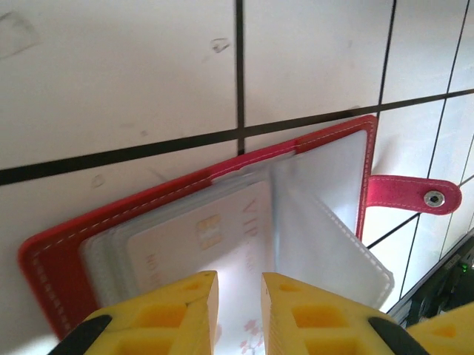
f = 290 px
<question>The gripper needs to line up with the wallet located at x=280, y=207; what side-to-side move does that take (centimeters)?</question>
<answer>Roughly 1.7cm to the right for the wallet.</answer>
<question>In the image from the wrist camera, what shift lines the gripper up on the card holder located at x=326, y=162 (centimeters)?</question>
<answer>Correction is 4.2cm to the right and 1.7cm up.</answer>
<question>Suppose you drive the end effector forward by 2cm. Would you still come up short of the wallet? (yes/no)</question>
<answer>Yes.</answer>
